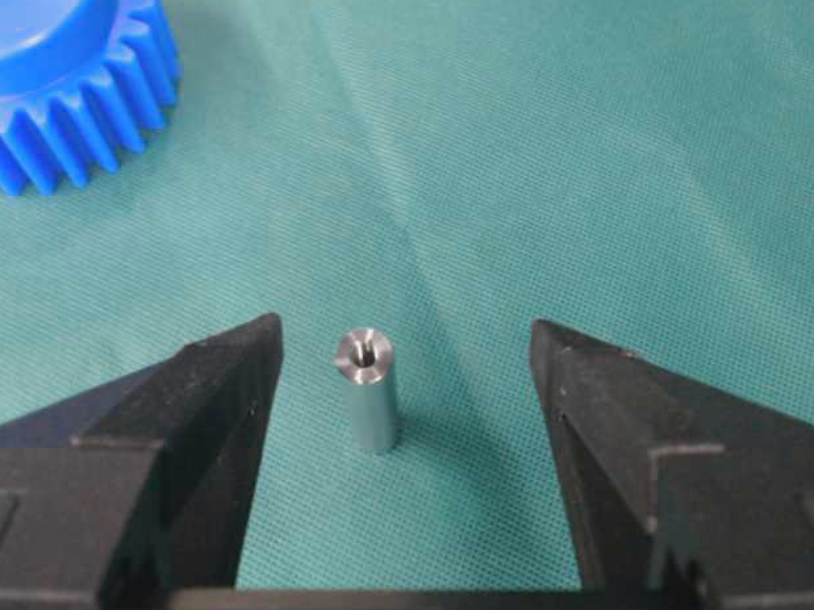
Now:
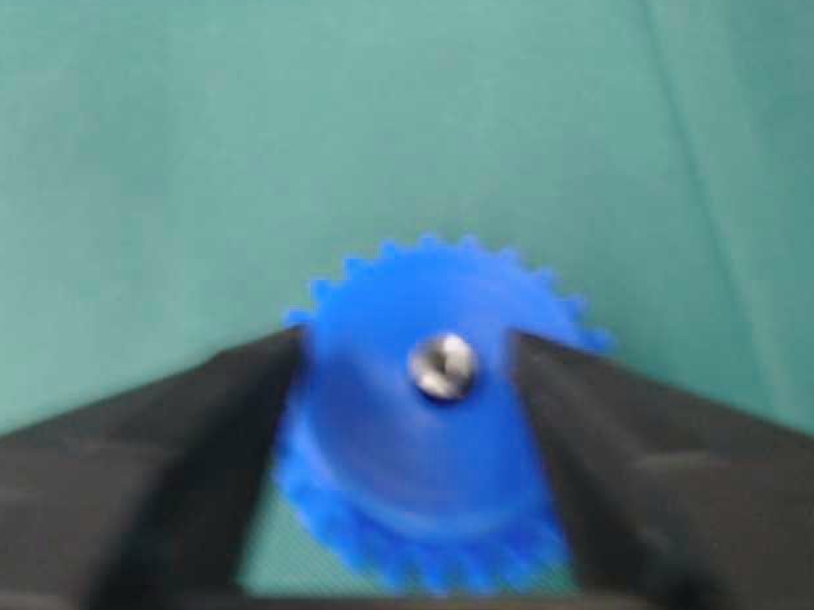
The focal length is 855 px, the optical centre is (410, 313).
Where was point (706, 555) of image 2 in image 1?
on the gripper
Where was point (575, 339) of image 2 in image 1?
moved
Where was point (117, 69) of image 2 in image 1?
out of view
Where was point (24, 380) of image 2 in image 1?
out of view
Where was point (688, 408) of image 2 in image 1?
on the gripper
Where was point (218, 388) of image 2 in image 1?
on the gripper
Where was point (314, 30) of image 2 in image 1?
out of view
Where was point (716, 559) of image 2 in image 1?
on the gripper
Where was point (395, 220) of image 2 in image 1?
out of view
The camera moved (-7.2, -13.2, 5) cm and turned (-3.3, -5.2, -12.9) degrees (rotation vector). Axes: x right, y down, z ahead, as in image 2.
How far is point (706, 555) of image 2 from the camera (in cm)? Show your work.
Match in image 1: it moves with the camera, so can't triangulate
Depth: about 9.0 cm
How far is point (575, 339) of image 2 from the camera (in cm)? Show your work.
Match in image 1: it moved, so can't triangulate
Depth: about 13.7 cm
